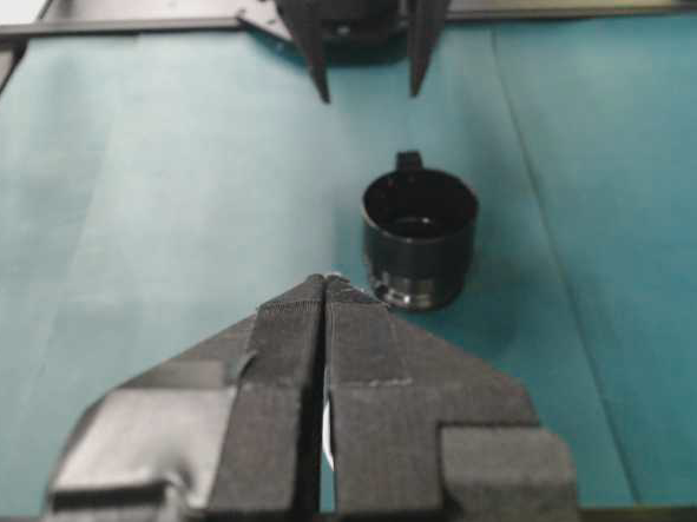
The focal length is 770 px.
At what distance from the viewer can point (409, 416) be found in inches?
3.11

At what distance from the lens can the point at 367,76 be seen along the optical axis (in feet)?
2.291

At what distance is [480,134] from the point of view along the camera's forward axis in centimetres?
62.8

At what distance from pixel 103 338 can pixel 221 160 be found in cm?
19.1

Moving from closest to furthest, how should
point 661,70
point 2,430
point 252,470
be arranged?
1. point 252,470
2. point 2,430
3. point 661,70

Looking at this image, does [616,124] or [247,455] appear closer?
[247,455]

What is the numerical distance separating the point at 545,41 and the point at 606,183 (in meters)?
0.216

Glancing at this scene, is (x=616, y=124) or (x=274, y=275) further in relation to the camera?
(x=616, y=124)

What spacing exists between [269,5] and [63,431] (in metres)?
0.492

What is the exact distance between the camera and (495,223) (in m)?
0.550

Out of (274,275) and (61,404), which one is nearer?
(61,404)

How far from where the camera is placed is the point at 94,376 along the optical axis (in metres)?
0.462

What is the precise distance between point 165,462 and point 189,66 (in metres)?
0.693

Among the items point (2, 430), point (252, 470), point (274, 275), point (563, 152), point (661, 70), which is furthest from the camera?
point (661, 70)

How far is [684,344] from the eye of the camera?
0.467m

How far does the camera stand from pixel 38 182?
0.602m

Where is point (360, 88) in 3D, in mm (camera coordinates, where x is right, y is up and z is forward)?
(10, 153, 684)

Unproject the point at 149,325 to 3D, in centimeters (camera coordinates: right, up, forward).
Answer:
(-12.8, -4.2, 49.0)

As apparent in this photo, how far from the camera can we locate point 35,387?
458 millimetres

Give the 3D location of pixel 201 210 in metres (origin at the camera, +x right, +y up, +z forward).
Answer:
(-0.110, 0.038, 0.571)

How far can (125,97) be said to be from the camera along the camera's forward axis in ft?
2.252

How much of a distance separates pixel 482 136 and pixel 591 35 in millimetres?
202

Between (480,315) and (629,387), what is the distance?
98mm
